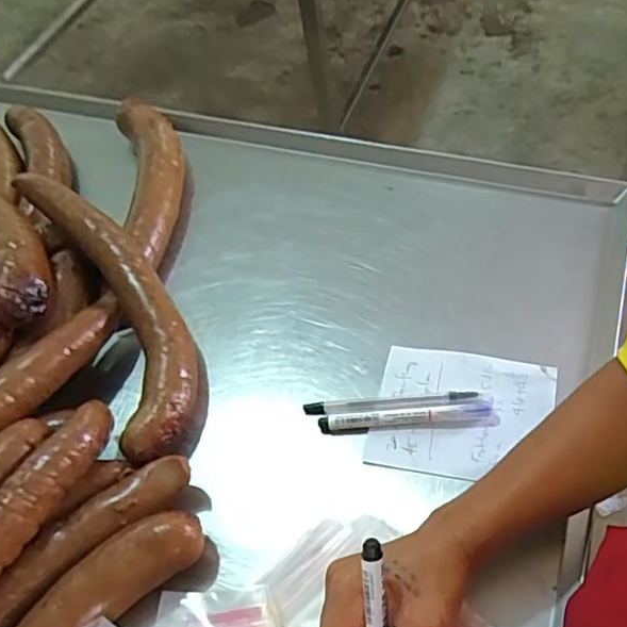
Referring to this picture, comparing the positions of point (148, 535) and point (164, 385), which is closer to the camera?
point (148, 535)

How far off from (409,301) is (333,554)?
9.33 inches

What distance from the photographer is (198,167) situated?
2.228 ft

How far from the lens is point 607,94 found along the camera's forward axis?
7.338ft

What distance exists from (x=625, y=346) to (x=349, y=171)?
14.94 inches

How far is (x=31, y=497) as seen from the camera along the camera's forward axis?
1.313 ft

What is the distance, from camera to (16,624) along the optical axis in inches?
14.87

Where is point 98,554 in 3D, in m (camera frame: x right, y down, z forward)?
(-0.135, 0.154, 0.390)

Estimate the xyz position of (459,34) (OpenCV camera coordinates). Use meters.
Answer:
(0.599, -1.085, 2.561)

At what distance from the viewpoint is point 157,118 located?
676 mm

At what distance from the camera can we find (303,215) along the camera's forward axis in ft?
2.027

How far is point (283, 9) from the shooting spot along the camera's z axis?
253.8 cm

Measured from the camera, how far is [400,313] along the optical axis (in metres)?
0.528

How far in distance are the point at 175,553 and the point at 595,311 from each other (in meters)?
0.394

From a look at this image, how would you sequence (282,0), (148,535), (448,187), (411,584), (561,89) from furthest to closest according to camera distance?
(282,0), (561,89), (448,187), (148,535), (411,584)

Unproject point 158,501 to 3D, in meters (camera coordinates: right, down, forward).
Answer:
(-0.105, 0.131, 0.424)

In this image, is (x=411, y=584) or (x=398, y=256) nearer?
(x=411, y=584)

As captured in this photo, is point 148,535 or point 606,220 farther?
point 606,220

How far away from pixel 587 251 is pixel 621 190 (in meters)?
0.082

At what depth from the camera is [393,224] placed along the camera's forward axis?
602 mm

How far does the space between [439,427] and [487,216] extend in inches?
9.64

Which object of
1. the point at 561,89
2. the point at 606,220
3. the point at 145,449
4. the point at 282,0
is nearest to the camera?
the point at 145,449

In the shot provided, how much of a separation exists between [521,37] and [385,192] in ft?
7.443
